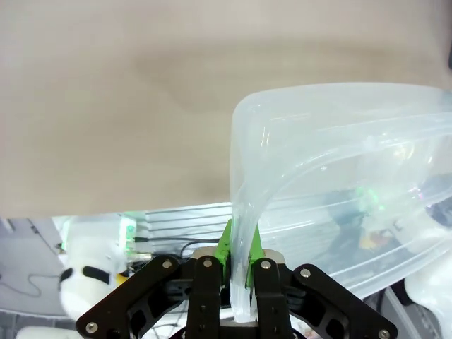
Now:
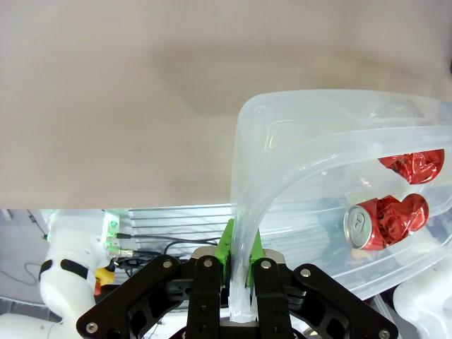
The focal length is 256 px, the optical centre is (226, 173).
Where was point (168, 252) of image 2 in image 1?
[183, 253]
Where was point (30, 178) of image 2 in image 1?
[49, 184]
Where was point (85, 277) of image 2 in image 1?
[107, 283]
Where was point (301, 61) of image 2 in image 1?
[317, 58]
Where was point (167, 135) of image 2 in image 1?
[192, 133]
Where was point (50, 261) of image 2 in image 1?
[70, 269]
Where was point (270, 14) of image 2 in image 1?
[288, 15]
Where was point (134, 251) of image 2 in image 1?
[152, 254]
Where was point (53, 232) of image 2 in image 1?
[70, 240]
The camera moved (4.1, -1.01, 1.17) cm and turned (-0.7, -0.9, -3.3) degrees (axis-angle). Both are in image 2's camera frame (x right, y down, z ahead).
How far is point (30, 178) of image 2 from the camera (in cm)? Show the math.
Match in image 1: (49, 184)
Lens distortion: too large to triangulate
Depth: about 31.8 cm
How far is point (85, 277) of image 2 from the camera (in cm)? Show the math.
Match in image 1: (107, 283)
Lens distortion: too large to triangulate
Depth: about 39.9 cm
